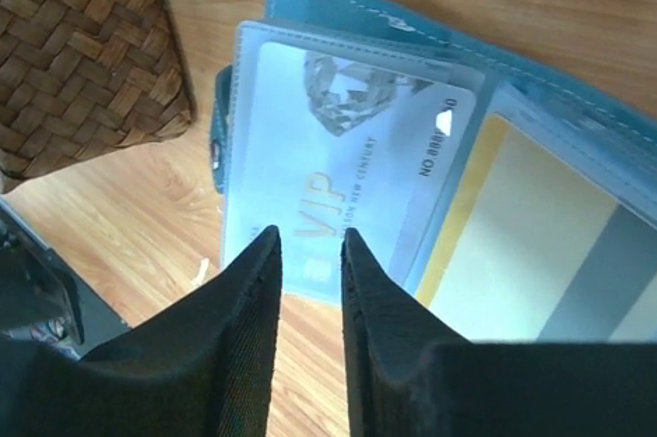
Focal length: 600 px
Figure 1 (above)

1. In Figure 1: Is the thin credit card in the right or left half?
Right
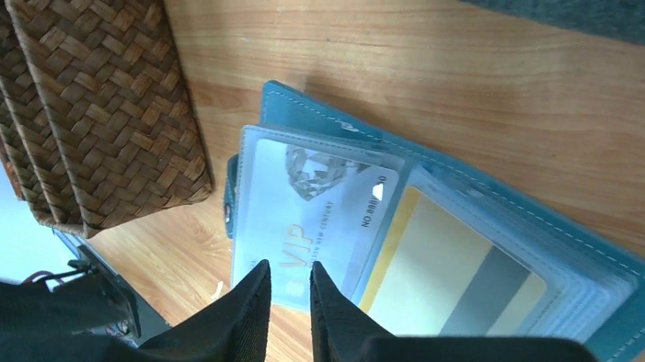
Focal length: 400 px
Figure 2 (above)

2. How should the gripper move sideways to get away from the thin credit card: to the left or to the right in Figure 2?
Left
